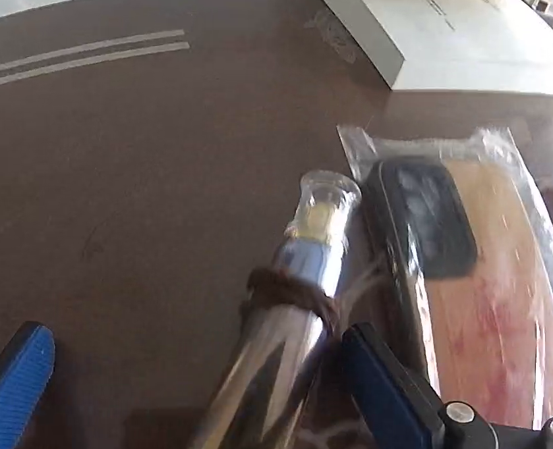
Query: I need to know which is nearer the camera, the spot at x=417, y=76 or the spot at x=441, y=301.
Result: the spot at x=441, y=301
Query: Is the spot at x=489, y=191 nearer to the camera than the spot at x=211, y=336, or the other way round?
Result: the spot at x=211, y=336
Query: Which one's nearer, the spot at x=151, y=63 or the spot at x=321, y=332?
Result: the spot at x=321, y=332
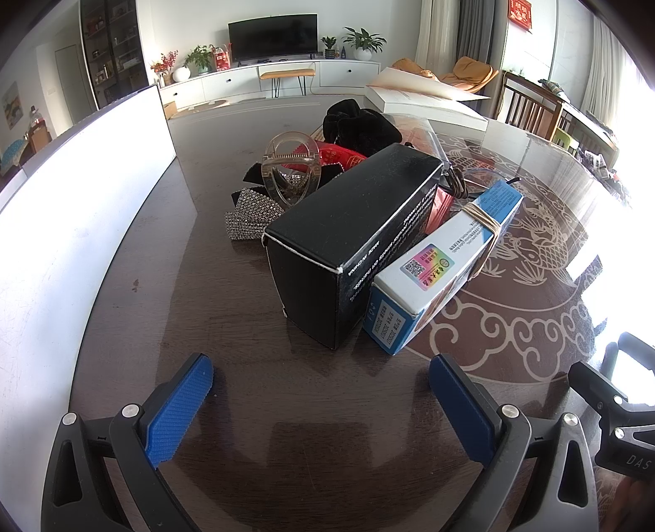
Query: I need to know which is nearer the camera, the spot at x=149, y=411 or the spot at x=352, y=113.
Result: the spot at x=149, y=411
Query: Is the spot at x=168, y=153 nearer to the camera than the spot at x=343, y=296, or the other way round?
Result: the spot at x=343, y=296
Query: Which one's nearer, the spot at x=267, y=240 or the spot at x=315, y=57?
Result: the spot at x=267, y=240
